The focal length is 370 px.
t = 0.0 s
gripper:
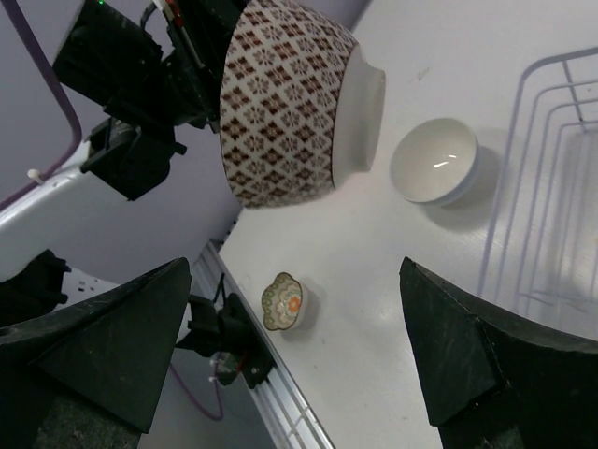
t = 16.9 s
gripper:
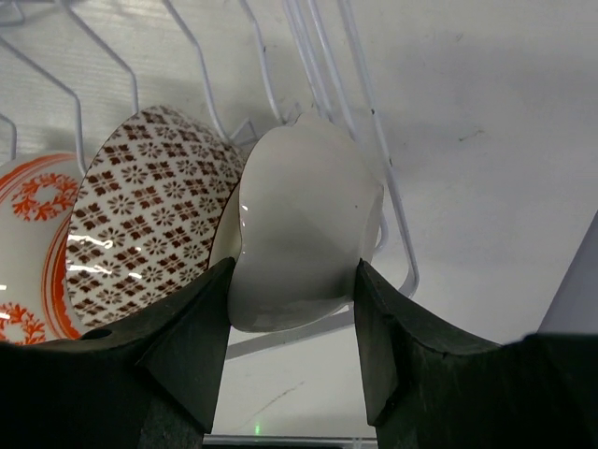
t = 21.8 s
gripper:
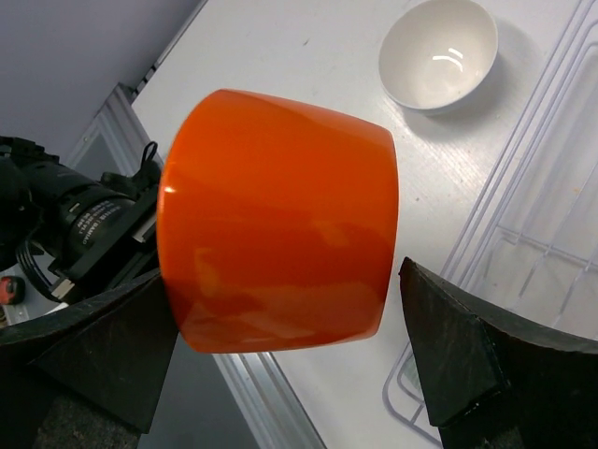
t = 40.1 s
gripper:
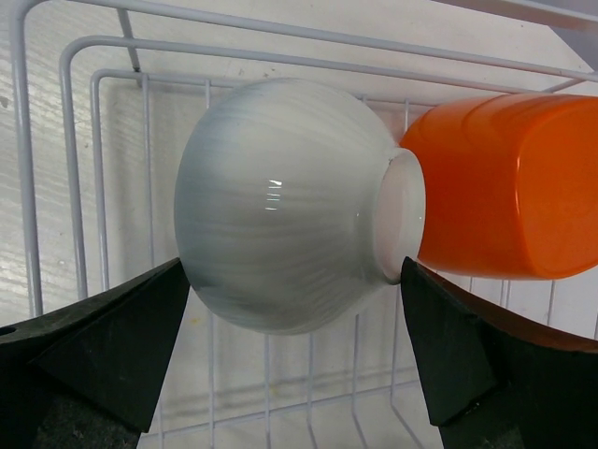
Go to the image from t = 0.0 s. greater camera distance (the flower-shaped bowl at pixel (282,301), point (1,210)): flower-shaped bowl at pixel (282,301)
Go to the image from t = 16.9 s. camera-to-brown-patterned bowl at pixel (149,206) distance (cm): 13.2
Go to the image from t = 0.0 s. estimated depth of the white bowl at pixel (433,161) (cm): 50.6
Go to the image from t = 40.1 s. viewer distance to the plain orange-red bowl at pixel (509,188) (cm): 16.3
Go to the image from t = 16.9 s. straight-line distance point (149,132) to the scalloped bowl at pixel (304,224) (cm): 7.1
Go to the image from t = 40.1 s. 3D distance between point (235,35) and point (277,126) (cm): 10.6
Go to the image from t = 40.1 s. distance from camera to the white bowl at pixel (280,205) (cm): 12.5
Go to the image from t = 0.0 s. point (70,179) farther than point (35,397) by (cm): 27.0
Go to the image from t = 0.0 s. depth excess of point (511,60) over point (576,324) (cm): 13.9
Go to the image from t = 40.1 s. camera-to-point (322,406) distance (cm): 26.2
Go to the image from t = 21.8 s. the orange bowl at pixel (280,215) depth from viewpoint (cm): 11.8
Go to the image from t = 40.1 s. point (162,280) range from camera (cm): 12.5
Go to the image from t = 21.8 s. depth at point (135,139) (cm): 67.9
